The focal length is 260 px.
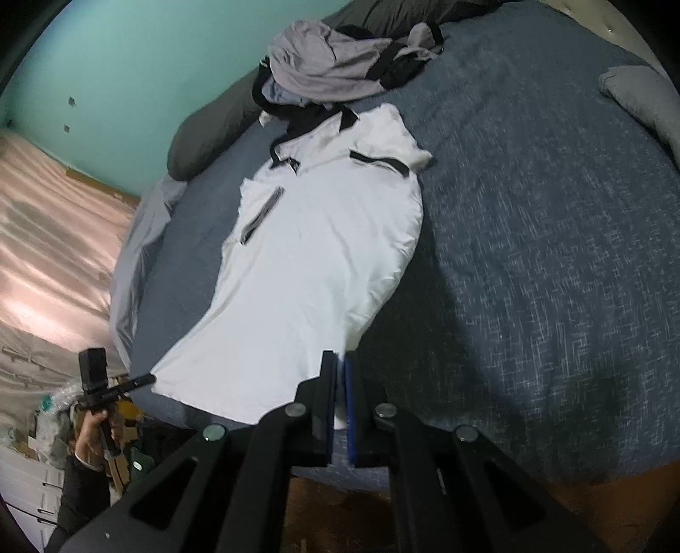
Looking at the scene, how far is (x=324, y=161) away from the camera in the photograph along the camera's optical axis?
509 millimetres

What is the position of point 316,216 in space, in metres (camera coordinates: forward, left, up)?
(0.438, 0.037, 0.125)

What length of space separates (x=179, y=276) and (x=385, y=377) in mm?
796

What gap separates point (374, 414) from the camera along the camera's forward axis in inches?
3.12

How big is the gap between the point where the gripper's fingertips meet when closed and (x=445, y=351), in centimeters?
17.2

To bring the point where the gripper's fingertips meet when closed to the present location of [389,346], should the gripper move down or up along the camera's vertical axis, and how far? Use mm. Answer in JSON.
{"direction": "down", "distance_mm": 32}

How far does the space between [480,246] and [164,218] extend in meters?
1.503

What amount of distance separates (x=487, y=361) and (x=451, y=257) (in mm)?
134

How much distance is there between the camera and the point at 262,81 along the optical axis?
2.220ft

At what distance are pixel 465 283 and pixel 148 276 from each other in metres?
1.332

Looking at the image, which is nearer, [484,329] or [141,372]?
[484,329]

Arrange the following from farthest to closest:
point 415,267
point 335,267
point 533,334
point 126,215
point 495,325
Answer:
point 126,215 → point 335,267 → point 415,267 → point 495,325 → point 533,334

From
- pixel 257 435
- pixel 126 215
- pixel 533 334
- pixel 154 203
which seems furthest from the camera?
pixel 126 215

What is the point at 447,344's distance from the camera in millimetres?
258

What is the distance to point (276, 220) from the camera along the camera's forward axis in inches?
20.22

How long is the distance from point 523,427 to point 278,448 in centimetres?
23.5

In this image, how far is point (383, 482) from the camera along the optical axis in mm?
236

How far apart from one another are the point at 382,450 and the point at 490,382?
0.203 m

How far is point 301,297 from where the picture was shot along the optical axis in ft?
1.239

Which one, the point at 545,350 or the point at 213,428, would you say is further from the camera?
the point at 545,350

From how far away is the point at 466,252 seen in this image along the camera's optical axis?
28.7cm

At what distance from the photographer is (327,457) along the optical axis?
0.068 meters

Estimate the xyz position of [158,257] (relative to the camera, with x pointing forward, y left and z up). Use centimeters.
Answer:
(105.2, 87.7, 15.6)

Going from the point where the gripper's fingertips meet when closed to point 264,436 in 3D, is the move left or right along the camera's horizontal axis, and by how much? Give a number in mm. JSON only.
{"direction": "left", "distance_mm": 23}

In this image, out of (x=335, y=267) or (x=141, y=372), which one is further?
(x=141, y=372)

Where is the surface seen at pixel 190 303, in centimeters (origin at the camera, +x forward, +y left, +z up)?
(65.6, 41.8, -4.0)

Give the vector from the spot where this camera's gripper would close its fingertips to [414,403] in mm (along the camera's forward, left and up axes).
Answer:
(123, -81, -86)
